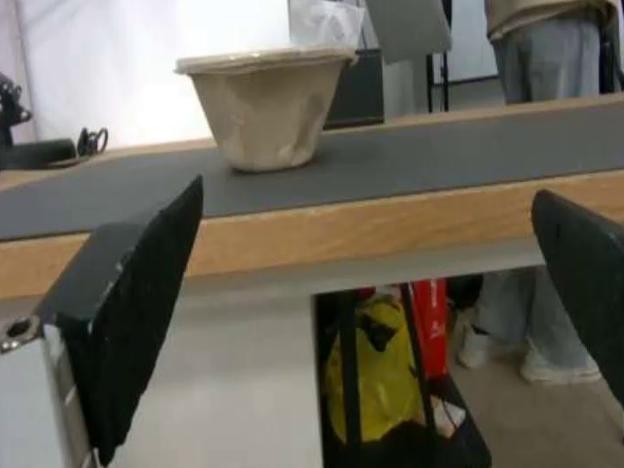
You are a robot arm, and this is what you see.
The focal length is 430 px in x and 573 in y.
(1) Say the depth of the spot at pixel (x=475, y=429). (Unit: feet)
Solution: about 3.9 feet
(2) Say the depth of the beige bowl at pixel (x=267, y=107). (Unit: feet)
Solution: about 1.0 feet
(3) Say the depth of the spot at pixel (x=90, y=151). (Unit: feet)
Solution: about 2.5 feet
